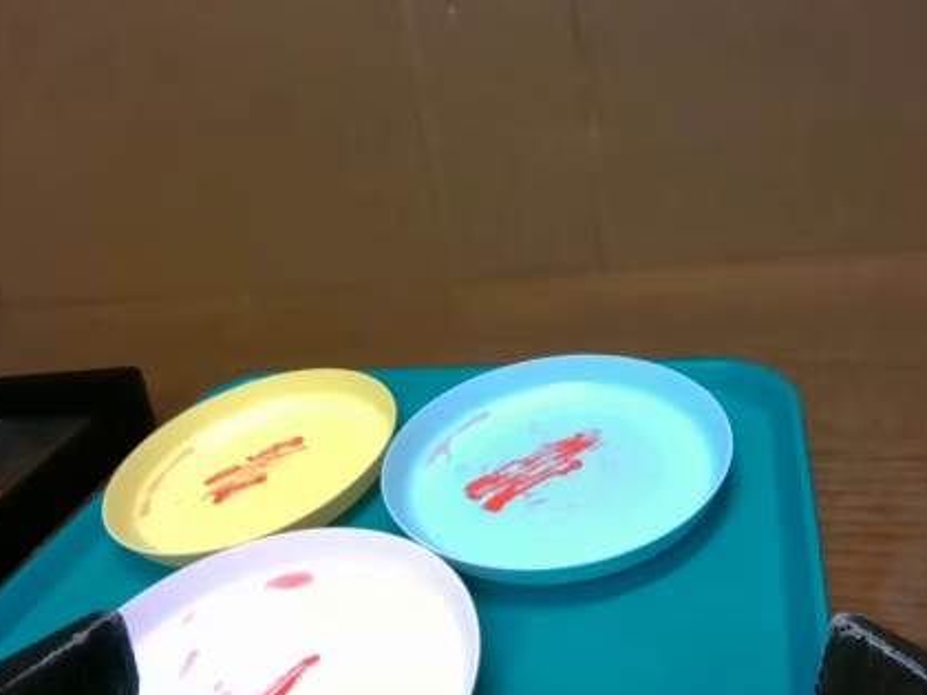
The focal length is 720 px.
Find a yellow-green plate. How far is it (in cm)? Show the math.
Location: (250, 471)
Edges: (104, 504), (393, 423)
Span in pixels = sqrt((393 - 104)**2 + (504 - 423)**2) = 300 px
Physical span ~ 18.4 cm
Depth = focal length * physical span / span in pixels = 720 * 18.4 / 300 = 44.2 cm
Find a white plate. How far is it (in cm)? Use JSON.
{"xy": [305, 638], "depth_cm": 32.3}
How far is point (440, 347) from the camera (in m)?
0.565
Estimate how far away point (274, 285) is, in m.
0.774
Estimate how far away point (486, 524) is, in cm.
36.8
